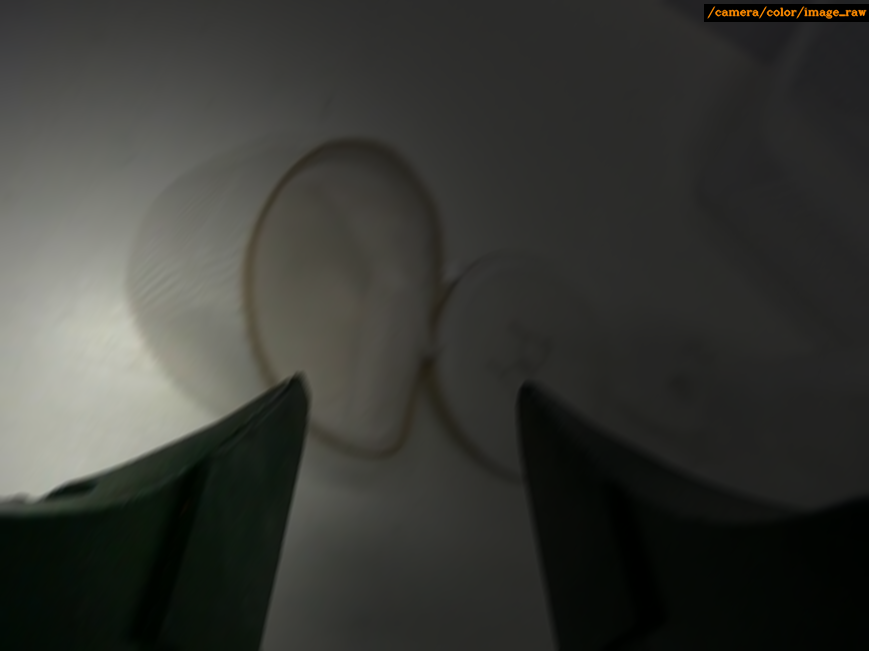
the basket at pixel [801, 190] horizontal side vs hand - Right.
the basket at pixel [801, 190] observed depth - 39.0 cm.
